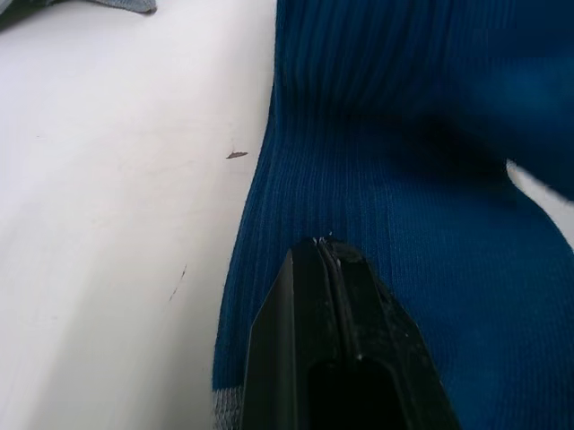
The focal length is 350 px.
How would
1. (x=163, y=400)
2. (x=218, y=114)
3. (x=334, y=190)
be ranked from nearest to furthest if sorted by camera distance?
(x=163, y=400), (x=334, y=190), (x=218, y=114)

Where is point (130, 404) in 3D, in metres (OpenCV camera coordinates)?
(-0.036, 0.044, 0.082)

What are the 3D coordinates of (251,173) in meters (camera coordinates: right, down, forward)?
(-0.011, -0.014, 0.116)

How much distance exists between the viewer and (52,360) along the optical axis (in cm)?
8.9

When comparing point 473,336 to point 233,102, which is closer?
point 473,336

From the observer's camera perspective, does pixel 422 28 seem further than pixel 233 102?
No

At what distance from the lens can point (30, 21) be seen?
0.543 ft

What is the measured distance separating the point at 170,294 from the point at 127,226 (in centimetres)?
2.8

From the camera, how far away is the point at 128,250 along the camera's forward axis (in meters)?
0.104

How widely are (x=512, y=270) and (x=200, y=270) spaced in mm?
86

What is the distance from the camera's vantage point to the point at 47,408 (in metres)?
0.083

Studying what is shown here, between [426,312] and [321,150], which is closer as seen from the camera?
[426,312]

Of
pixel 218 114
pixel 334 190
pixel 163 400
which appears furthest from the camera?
pixel 218 114

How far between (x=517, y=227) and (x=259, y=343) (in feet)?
0.274

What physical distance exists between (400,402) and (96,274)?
8.7cm

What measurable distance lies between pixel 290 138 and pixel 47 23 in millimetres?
141

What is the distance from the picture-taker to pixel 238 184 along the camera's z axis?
114mm

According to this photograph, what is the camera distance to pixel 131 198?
0.114 metres

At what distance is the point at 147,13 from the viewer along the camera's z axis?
16.7 cm

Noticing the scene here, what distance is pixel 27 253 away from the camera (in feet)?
0.341

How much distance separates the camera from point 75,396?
0.085m

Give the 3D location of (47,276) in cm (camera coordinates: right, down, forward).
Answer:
(-6.8, 1.7, 10.1)

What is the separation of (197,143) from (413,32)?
7.5cm
